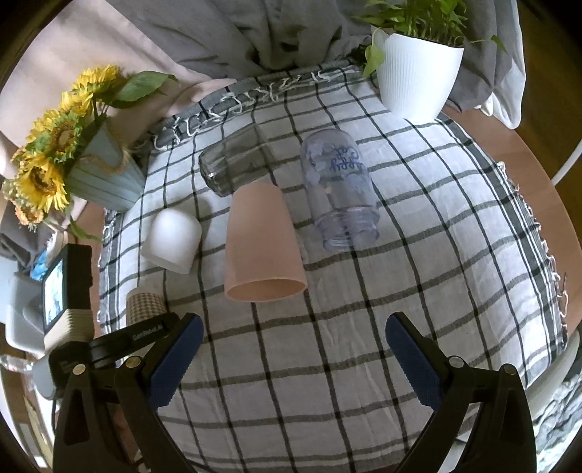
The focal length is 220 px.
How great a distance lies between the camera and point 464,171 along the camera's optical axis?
0.764 ft

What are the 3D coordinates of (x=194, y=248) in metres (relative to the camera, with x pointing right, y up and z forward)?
(-0.118, 0.002, 0.247)

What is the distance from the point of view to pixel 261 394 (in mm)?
195

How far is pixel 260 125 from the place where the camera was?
333mm

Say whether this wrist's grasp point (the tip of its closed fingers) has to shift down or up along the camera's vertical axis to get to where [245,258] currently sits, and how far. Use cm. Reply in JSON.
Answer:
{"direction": "up", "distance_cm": 2.9}

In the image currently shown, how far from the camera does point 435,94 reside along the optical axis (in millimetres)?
220

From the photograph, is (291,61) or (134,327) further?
(291,61)

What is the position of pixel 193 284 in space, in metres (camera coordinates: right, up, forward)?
(-0.124, -0.042, 0.255)

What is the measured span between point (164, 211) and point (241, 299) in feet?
0.45

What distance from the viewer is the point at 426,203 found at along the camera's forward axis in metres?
0.23

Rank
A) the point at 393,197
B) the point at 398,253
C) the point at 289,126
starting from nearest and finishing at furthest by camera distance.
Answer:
1. the point at 398,253
2. the point at 393,197
3. the point at 289,126

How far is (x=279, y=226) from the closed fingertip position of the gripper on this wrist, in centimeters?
8.8

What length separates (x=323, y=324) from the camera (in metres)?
0.21

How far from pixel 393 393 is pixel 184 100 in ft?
1.94

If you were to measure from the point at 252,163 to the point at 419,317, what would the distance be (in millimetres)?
282

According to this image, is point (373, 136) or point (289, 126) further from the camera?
point (289, 126)

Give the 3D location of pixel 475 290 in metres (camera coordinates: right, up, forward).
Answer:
(0.200, -0.044, 0.184)

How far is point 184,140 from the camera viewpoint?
0.37 m

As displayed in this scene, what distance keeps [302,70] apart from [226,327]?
45.4 centimetres

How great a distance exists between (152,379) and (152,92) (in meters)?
0.44

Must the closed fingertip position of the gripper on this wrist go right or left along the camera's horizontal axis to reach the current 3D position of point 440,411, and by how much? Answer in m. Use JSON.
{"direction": "right", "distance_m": 0.042}

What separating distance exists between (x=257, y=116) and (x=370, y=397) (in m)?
0.44

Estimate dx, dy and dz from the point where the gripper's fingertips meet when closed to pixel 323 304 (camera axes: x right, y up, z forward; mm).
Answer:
(29, -18, 88)

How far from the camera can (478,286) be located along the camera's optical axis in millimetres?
184

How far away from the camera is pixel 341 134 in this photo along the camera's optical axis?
0.21 metres

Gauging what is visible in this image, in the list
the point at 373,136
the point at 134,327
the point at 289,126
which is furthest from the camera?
the point at 289,126

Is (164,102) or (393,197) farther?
(164,102)
